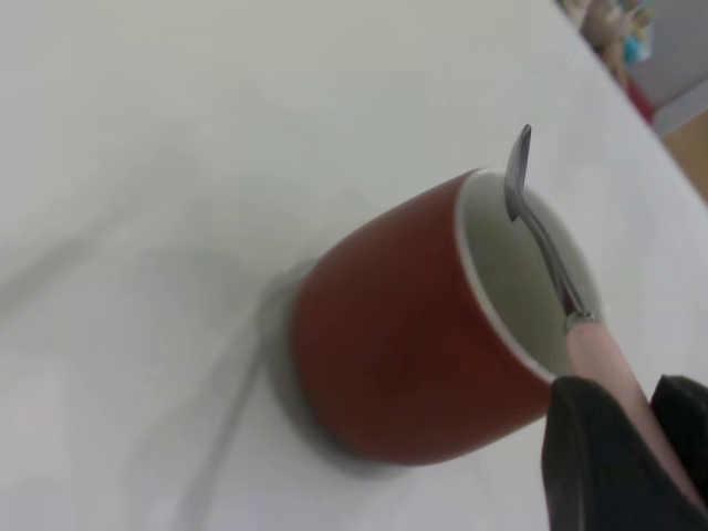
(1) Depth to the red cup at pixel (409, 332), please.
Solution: Close to 20.1 centimetres.
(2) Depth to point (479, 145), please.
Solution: Close to 43.0 centimetres.
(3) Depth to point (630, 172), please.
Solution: Close to 60.8 centimetres.
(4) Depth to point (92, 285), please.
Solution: Close to 21.1 centimetres.
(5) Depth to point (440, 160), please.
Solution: Close to 38.9 centimetres.
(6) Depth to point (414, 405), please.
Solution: Close to 21.0 centimetres.
